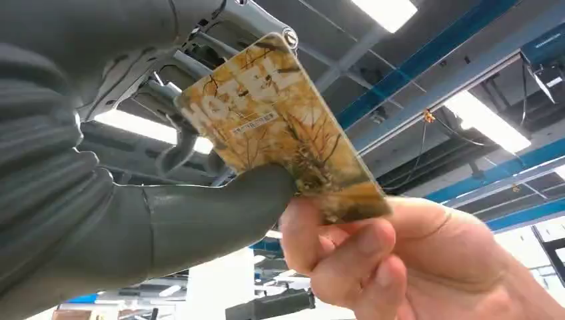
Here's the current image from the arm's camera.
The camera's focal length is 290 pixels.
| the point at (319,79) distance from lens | 2.32 m |
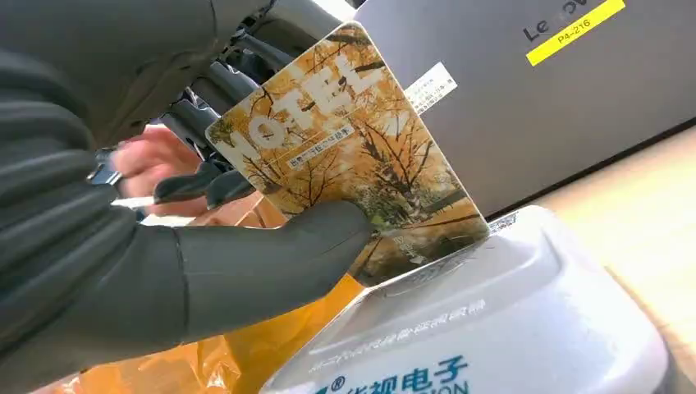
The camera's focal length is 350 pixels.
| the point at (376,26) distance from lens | 0.34 m |
